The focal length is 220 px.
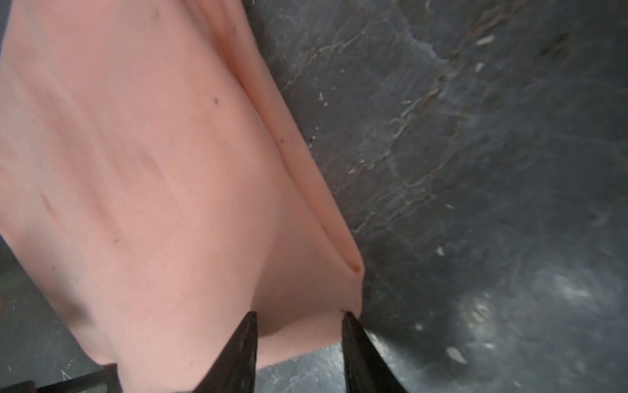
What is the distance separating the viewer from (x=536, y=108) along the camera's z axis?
2.65 inches

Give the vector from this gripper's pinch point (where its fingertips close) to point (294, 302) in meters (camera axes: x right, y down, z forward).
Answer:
(-0.001, -0.005, 0.008)

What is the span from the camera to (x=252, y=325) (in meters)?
0.09

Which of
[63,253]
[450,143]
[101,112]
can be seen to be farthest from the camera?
[63,253]

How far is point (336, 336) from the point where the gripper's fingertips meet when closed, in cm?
2.1

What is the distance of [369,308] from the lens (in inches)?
3.75

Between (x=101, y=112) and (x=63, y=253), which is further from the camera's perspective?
(x=63, y=253)

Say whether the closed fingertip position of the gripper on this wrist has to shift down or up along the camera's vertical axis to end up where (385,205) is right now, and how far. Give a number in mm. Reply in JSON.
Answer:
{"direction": "up", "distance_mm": 47}

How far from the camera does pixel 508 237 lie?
73 millimetres

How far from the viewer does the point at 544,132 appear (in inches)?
2.65

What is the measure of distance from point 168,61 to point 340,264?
0.359ft

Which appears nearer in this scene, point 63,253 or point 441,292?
point 441,292

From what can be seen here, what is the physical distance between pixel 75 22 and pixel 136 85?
5.2 cm

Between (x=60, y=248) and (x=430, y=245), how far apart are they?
8.29 inches

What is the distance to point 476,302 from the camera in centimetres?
7.9

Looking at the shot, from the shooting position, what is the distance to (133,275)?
115 mm

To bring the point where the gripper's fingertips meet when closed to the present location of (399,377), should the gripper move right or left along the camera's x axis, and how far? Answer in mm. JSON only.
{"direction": "right", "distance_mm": 43}

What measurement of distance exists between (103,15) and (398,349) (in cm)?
19.2

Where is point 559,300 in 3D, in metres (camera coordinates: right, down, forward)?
(0.083, 0.031, 0.070)

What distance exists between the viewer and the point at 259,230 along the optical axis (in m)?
0.10

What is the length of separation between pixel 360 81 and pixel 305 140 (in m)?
0.03

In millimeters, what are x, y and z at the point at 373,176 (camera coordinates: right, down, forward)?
(30, -8, 89)

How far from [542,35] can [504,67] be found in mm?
11

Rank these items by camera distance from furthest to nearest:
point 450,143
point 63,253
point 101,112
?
point 63,253 > point 101,112 > point 450,143

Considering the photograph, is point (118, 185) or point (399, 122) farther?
point (118, 185)

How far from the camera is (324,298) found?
9.8cm

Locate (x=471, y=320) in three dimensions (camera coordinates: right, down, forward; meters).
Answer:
(0.063, 0.042, 0.080)
